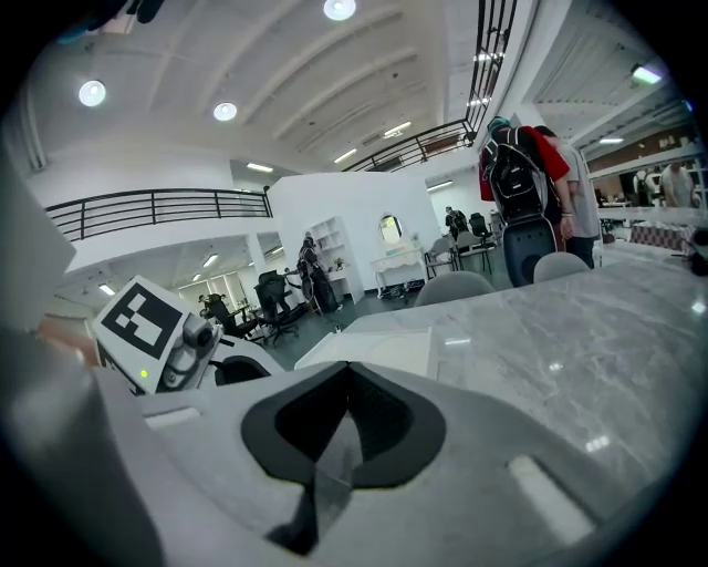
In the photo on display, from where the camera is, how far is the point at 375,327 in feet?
1.806

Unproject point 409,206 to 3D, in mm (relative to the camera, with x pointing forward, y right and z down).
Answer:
(2955, 1107, -1402)

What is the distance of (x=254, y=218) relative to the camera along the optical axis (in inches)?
157.31

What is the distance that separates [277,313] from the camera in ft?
8.075

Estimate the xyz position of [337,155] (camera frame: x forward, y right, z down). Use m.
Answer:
(6.719, -0.648, -5.771)

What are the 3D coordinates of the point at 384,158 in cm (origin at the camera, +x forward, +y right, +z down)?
(441.0, 99.1, -368.9)

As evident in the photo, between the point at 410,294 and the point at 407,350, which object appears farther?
the point at 410,294

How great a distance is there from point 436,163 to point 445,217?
173.7 cm

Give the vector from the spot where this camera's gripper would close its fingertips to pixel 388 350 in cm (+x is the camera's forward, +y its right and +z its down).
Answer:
(17.3, 7.2, 7.2)

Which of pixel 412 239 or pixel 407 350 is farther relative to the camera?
pixel 412 239

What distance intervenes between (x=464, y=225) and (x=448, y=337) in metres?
5.048

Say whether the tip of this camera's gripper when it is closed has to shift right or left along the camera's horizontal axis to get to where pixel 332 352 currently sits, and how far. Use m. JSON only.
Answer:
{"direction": "left", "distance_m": 0.034}

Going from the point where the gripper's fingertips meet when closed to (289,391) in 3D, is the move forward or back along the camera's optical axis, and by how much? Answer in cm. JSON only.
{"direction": "back", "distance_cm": 4.0}

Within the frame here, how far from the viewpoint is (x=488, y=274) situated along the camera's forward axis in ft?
8.063

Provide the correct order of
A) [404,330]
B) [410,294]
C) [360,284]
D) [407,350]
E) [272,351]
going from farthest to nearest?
[360,284], [410,294], [272,351], [404,330], [407,350]

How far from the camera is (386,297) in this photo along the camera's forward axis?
10.233 ft

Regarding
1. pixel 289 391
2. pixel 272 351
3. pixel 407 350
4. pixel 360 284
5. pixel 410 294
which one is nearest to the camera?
pixel 289 391

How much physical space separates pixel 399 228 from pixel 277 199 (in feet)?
11.435

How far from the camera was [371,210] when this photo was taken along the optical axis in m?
3.260

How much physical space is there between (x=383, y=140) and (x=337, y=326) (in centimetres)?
757.0

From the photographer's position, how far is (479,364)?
0.242 metres

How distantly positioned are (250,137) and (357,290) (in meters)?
6.173

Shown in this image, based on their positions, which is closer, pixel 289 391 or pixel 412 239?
pixel 289 391

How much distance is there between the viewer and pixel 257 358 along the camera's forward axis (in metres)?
0.156

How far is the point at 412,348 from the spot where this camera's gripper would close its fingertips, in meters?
0.197

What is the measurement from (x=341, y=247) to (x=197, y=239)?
10.709ft

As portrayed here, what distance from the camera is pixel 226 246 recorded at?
13.118ft
